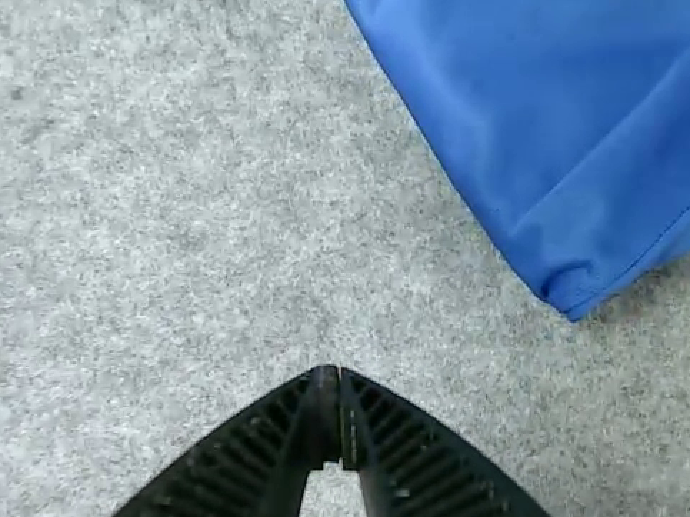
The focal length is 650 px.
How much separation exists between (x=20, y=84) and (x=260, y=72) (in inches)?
3.21

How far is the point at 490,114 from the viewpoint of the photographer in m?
0.210

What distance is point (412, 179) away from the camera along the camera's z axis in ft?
0.715

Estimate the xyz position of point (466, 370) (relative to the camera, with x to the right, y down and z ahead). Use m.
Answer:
(0.041, 0.038, 0.216)

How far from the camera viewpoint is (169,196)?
223mm

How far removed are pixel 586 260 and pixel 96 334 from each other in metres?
0.163

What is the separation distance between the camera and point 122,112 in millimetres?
224

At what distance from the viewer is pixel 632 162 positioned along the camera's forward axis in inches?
8.03

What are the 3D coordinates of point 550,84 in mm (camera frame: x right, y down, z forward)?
(66, -56, 210)

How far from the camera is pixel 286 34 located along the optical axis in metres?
0.220

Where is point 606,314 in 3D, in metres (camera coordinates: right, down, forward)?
(0.087, 0.019, 0.214)

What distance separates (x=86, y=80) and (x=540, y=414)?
0.621 ft

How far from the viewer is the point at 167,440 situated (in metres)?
0.223

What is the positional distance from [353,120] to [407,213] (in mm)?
36

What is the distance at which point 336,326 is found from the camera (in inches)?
8.63

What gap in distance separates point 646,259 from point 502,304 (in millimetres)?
46

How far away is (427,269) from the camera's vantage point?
217 millimetres

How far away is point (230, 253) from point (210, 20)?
0.256 ft
